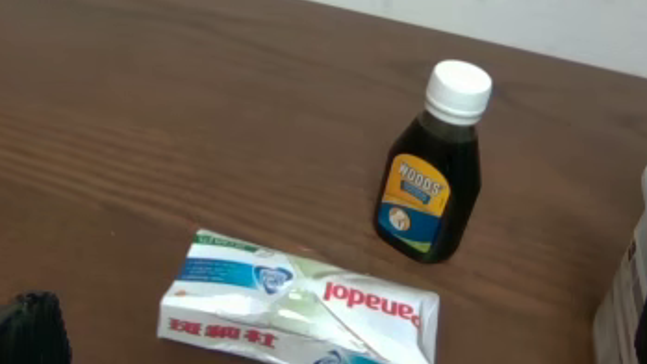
Looking at this frame, should the TCP go left to align with the small dark bottle at pixel column 431, row 186?
1. No
2. Yes
1. No
How far in the gripper's pointing direction does the white cap at pixel column 455, row 95 lie beyond the fingertips?
1. 19.2 cm
2. 2.5 cm
3. 4.9 cm
4. 9.7 cm
1. 19.2 cm
Am I to the right of the white cap at pixel column 455, row 95, meaning I should slide left?
1. Yes
2. No
2. No
How far is it, along the gripper's heading, from the fingertips to the small dark bottle at pixel column 431, row 186?
1. 65.0 cm
2. 119.3 cm
3. 35.4 cm
4. 19.3 cm
4. 19.3 cm
